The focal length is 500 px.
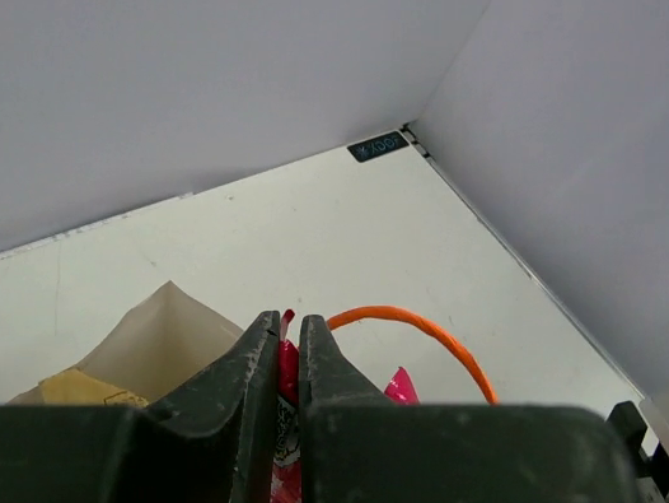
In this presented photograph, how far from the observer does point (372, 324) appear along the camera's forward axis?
585mm

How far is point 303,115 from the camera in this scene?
0.623 m

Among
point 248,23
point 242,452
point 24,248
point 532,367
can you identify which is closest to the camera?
point 242,452

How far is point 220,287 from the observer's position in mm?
544

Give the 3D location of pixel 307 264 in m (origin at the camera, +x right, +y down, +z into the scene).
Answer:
(-0.033, 0.015, 0.600)

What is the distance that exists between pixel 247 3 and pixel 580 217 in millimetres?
509

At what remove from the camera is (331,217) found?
0.654 metres

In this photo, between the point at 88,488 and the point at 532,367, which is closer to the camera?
the point at 88,488

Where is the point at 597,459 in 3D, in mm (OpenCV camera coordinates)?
(17, 14, 33)

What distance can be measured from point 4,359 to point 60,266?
10.6 cm

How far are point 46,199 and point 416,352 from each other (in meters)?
0.427

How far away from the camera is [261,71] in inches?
20.32

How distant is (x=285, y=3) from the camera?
0.463m

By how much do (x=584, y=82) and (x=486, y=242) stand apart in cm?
23.5

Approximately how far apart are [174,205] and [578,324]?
57.7 centimetres

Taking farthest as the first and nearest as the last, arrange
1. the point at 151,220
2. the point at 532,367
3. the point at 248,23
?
the point at 532,367, the point at 151,220, the point at 248,23

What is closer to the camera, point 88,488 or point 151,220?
point 88,488

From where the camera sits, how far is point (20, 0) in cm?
32.1

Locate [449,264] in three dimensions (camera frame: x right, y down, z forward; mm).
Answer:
(154, 17, 679)

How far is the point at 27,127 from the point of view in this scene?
0.398 meters

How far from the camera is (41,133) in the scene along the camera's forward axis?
1.343 ft

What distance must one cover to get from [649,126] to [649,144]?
2.1 centimetres

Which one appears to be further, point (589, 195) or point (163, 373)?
point (589, 195)
